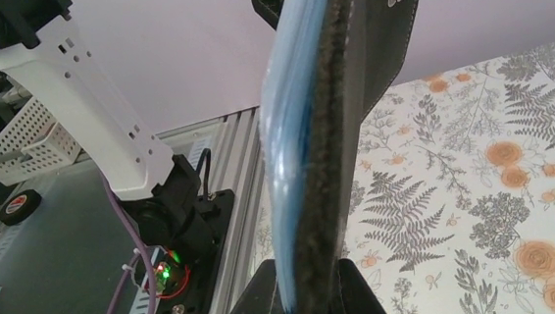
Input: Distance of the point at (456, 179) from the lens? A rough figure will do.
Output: Approx. 50 centimetres.
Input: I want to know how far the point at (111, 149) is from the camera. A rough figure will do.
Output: Approx. 43 centimetres.
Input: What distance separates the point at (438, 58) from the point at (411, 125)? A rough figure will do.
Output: Approx. 17 centimetres.
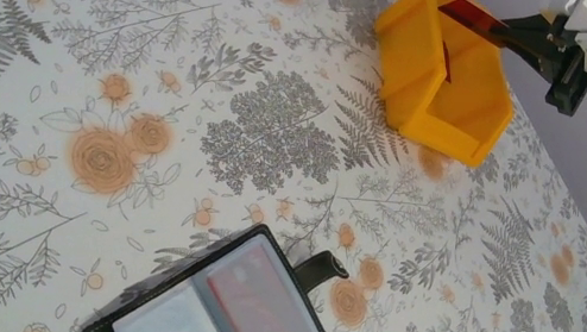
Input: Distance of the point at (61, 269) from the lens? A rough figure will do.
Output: Approx. 28 centimetres.
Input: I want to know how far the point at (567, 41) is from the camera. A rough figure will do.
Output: Approx. 43 centimetres.
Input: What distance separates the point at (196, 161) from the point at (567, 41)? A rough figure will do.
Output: Approx. 31 centimetres.
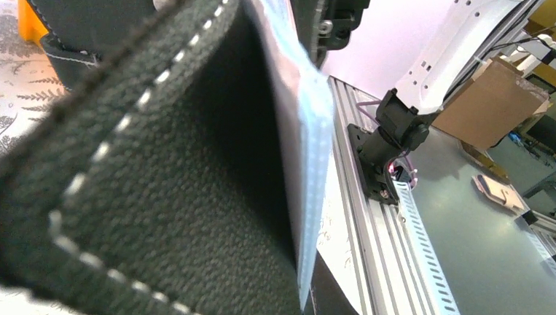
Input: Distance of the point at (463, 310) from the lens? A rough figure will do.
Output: Approx. 43 centimetres.
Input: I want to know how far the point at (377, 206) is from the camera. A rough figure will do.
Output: Approx. 51 centimetres.
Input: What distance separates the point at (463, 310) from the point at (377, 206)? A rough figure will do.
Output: Approx. 18 centimetres.
